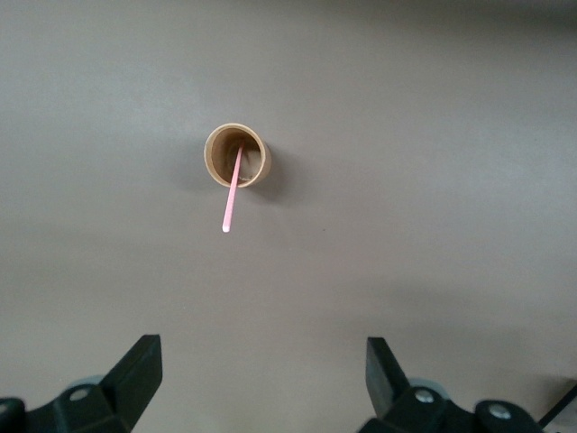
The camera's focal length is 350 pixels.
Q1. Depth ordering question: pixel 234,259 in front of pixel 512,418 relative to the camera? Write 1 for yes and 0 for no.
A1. 0

